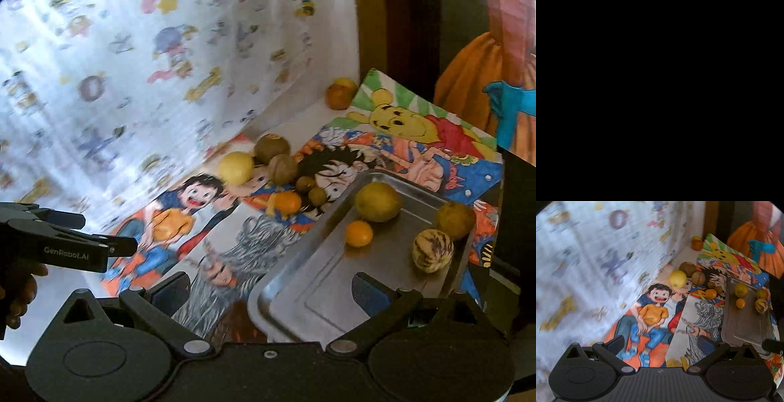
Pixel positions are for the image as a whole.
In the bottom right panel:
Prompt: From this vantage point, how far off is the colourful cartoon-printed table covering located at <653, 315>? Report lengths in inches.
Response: 11.9 inches

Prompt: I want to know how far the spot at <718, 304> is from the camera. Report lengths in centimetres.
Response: 32.0 centimetres

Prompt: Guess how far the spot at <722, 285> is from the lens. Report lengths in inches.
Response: 14.7 inches

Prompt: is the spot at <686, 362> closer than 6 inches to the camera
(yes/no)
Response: No

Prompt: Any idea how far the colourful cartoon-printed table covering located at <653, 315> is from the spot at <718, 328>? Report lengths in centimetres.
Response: 17.6 centimetres

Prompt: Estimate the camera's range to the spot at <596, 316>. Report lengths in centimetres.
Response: 17.9 centimetres

